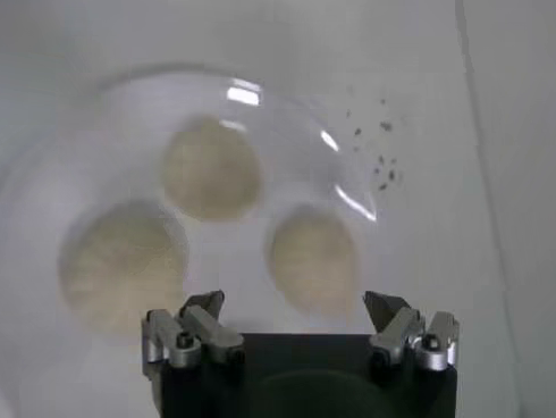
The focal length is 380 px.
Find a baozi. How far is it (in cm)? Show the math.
Position in the image: (313, 261)
Opposite edges: (312, 206), (312, 314)
Size in pixels = 314 - 206 = 108 px
Physical size ≈ 9.9 cm
Distance from the camera = focal length × physical size / size in pixels = 380 × 9.9 / 108 = 34.8 cm
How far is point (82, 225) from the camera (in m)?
0.273
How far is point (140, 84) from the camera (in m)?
0.291
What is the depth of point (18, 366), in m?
0.246
